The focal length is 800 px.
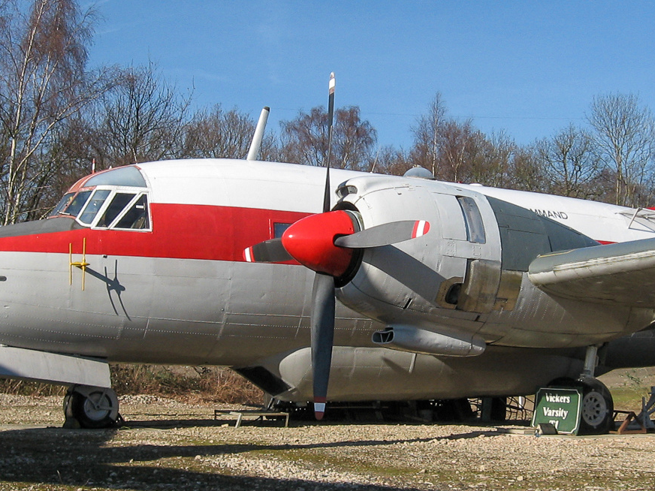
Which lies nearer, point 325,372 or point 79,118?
point 325,372

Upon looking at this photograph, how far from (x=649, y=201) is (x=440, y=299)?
3747 centimetres

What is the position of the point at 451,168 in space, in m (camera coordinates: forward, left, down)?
(42.16, -6.61, -4.07)

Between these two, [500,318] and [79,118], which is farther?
[79,118]

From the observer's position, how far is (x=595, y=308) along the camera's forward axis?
11863 mm

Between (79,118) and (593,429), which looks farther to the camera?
(79,118)

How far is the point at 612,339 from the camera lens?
1260 centimetres

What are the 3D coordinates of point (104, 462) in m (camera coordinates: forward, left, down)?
(7.80, 2.15, 2.10)

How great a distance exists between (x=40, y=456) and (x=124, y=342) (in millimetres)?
3800

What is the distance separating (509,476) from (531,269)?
4.18 meters

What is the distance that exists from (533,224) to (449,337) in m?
2.14

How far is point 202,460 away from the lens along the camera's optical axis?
26.9ft

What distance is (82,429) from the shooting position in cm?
1151

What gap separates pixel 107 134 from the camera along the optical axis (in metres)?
35.0

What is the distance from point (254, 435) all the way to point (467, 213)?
433cm

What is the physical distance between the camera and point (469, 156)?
143 ft

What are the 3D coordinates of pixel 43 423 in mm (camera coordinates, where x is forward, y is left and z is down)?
(12399, 4296, 2722)

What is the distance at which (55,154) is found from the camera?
27.6 m

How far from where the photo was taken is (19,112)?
24175mm

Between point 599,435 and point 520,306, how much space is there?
300 cm

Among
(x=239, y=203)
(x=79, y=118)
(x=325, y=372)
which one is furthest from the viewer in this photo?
(x=79, y=118)

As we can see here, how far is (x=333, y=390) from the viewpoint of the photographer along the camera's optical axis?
42.4 ft

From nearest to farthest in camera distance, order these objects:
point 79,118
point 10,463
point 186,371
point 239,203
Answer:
point 10,463 → point 239,203 → point 186,371 → point 79,118
